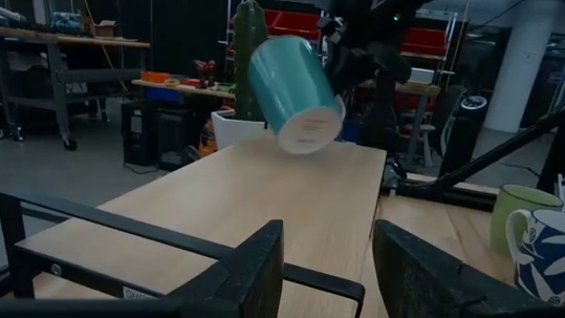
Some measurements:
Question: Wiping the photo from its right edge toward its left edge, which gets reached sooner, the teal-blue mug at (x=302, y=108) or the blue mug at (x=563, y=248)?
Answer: the blue mug

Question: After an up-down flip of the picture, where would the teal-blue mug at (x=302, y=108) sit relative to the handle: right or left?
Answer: left

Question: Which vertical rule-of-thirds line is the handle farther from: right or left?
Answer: left

